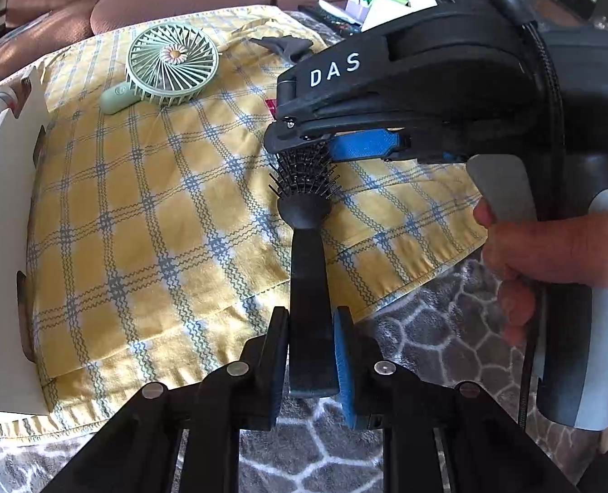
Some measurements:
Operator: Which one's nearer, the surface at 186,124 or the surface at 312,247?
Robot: The surface at 312,247.
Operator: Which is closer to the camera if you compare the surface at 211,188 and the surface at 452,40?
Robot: The surface at 452,40.
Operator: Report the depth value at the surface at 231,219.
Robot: 15.2 centimetres.
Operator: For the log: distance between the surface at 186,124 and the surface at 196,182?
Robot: 6.5 centimetres.
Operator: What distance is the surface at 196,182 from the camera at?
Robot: 15.9 centimetres.
